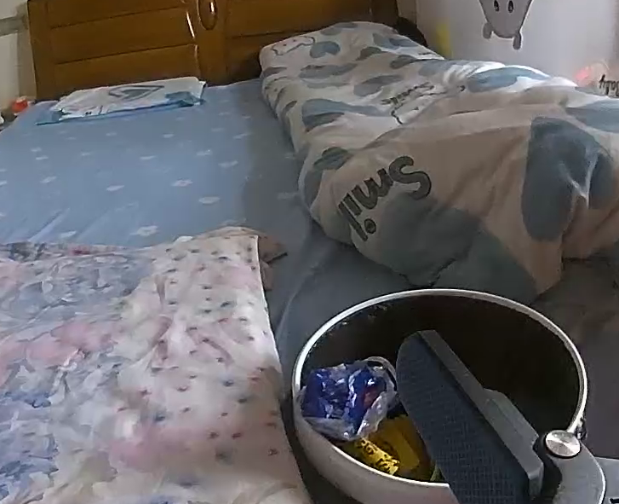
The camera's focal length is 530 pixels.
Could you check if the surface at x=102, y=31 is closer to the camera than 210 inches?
yep
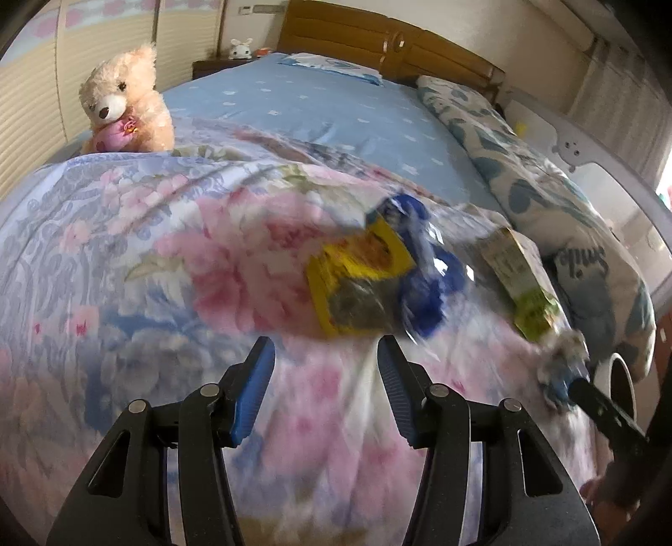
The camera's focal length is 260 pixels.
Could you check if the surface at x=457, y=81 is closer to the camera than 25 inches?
nope
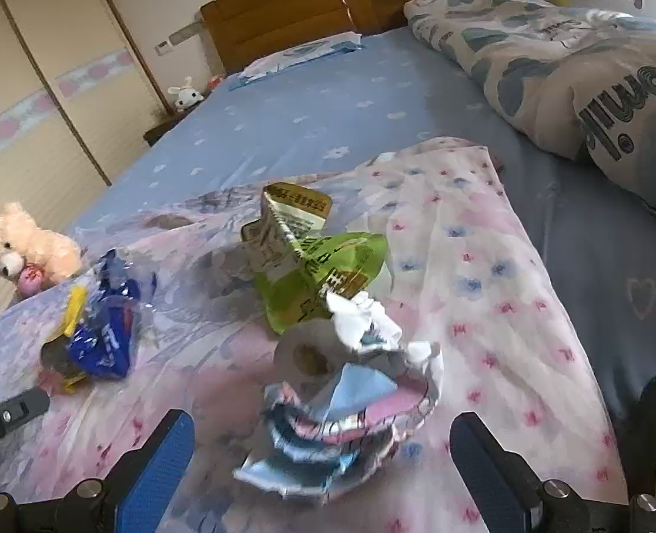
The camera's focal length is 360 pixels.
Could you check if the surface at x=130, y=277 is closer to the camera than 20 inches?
yep
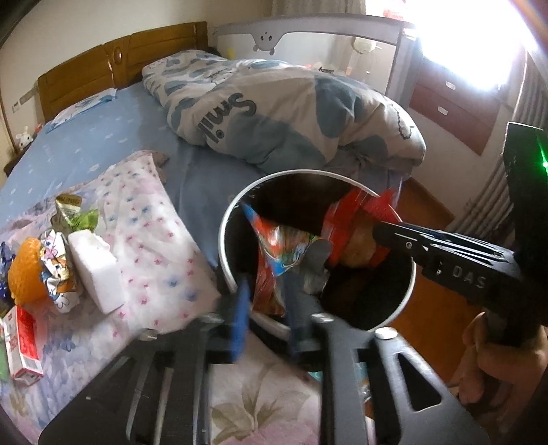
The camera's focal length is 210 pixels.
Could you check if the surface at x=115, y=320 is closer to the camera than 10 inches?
yep
